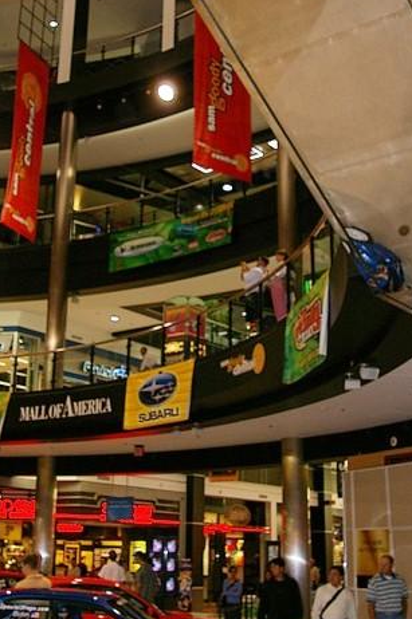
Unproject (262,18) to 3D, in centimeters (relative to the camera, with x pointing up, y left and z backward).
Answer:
(128, -25, -396)

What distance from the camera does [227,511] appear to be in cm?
3220

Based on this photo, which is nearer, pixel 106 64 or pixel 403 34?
pixel 403 34

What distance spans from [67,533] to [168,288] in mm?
8046

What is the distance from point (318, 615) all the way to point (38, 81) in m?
14.5

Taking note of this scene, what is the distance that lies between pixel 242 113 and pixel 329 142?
11.6 meters

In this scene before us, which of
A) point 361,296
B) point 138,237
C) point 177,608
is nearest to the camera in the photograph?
point 361,296

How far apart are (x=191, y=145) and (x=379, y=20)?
21.6m

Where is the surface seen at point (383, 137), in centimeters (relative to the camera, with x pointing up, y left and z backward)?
(79, -81, -420)

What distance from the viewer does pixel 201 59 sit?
52.1ft

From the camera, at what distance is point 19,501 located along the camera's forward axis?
25822mm

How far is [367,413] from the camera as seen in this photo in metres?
15.3

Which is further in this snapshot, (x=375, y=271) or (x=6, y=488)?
(x=6, y=488)

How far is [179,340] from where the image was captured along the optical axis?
660 inches

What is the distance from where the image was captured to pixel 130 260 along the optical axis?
23.3 meters

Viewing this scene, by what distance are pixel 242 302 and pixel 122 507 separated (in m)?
12.8

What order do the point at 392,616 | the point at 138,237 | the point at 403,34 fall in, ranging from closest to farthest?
the point at 403,34 < the point at 392,616 < the point at 138,237

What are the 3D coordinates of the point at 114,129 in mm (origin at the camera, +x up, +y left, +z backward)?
(4735, 2394, -23808)

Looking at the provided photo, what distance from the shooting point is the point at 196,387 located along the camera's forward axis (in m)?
15.4

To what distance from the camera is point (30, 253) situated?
24971mm

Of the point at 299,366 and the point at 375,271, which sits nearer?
the point at 375,271

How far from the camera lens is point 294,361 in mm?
11476

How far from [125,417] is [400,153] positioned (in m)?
12.8
